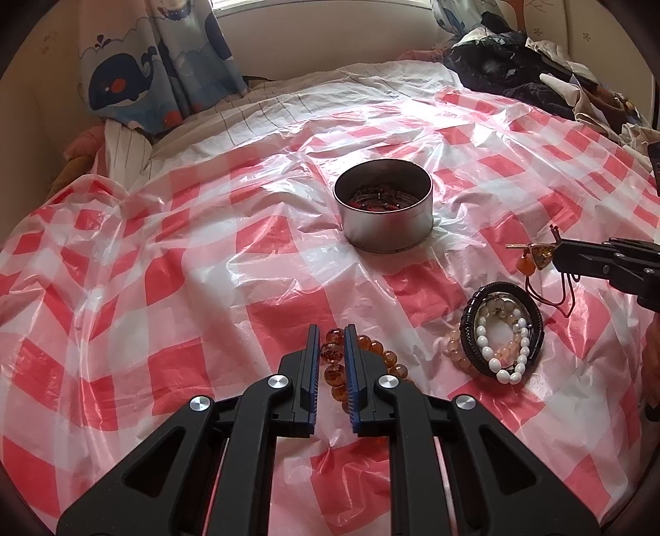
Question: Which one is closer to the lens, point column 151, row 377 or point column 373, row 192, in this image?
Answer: point column 151, row 377

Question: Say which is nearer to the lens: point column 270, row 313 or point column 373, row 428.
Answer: point column 373, row 428

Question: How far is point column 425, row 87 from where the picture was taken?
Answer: 60.3 cm

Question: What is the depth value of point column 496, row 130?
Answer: 31.8 cm

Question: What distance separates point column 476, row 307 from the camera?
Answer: 15.9 cm

